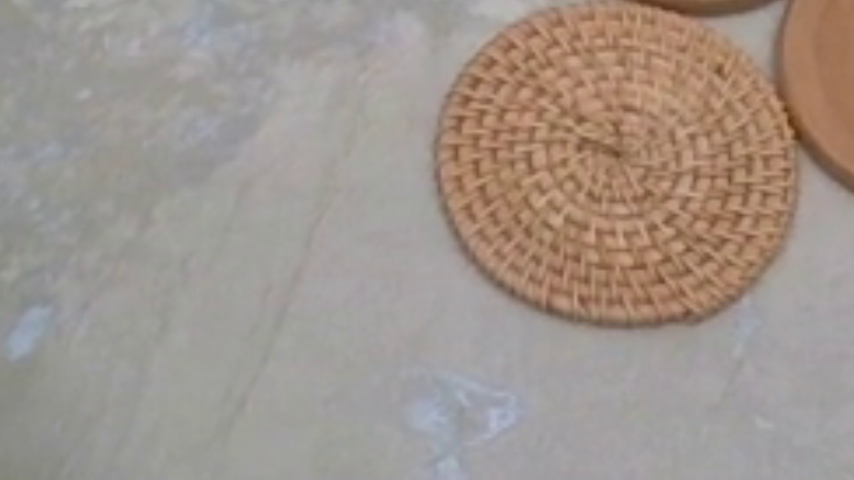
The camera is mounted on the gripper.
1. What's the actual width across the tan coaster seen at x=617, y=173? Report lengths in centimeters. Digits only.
9.8
